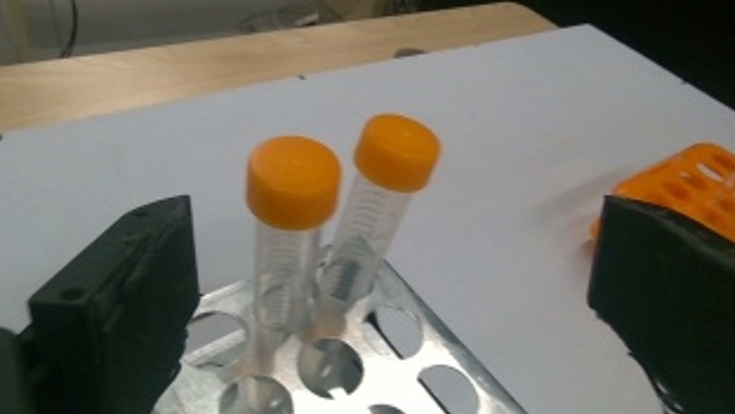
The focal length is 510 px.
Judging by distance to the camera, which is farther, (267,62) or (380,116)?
(267,62)

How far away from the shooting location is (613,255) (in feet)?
0.32

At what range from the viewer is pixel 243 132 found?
322mm

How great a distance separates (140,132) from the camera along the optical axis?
299 millimetres

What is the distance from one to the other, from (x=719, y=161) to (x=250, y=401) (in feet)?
1.13

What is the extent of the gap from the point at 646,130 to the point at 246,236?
364mm

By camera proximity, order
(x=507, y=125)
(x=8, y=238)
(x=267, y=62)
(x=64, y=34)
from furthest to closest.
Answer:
1. (x=64, y=34)
2. (x=267, y=62)
3. (x=507, y=125)
4. (x=8, y=238)

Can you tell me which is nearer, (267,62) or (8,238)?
(8,238)

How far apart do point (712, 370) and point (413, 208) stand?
23.7cm

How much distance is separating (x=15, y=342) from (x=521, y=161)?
35.2cm

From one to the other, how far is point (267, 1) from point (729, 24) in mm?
1563

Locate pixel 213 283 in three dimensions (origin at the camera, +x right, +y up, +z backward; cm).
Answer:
(-7.3, -3.6, -23.6)

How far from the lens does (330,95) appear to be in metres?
0.38

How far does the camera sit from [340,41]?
48.8 cm

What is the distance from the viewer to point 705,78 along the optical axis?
1.08 meters

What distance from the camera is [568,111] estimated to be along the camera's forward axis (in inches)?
17.40

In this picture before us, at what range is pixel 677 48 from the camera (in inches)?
43.80

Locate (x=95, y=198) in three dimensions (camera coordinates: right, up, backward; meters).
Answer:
(-0.140, 0.004, -0.255)

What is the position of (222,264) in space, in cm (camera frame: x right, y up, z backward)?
(-7.1, -2.8, -24.6)

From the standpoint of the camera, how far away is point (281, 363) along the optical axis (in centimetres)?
13.7

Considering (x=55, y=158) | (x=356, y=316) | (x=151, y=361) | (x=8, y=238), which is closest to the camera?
(x=151, y=361)

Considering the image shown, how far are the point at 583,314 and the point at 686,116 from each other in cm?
30.7

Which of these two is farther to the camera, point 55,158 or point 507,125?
point 507,125
